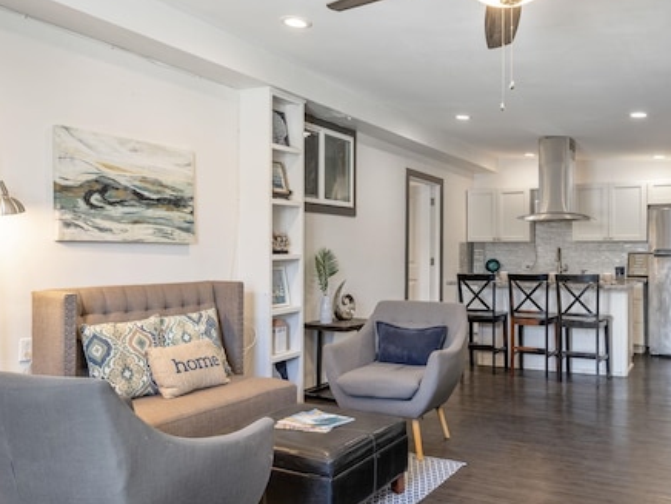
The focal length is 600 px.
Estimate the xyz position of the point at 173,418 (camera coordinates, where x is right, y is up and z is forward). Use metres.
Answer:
(-0.71, -0.74, 2.71)

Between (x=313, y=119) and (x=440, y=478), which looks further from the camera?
(x=313, y=119)

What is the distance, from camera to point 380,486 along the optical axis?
269 cm

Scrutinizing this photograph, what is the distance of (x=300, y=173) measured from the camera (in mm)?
4588

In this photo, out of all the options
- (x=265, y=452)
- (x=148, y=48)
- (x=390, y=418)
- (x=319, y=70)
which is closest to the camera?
(x=265, y=452)

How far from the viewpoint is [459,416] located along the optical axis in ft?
14.2

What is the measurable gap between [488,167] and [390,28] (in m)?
4.75

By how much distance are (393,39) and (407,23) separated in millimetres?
271

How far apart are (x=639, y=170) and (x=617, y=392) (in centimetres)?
368

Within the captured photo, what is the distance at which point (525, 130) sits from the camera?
6185mm

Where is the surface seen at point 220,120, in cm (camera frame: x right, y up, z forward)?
(-78, 90, 420)

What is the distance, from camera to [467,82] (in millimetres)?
4528

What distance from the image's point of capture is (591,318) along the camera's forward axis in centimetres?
566

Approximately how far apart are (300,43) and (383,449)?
2.55 m

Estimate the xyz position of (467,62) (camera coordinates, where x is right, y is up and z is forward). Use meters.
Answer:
(0.90, 1.29, 4.03)

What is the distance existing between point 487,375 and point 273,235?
108 inches

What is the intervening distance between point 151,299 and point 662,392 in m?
4.31

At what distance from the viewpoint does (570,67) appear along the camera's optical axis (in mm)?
4027

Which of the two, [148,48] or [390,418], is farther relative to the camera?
[148,48]

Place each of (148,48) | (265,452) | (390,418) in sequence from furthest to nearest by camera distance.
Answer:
(148,48)
(390,418)
(265,452)

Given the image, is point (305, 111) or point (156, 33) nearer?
point (156, 33)

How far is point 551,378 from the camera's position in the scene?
5.64 meters

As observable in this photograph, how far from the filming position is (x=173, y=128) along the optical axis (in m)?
3.88
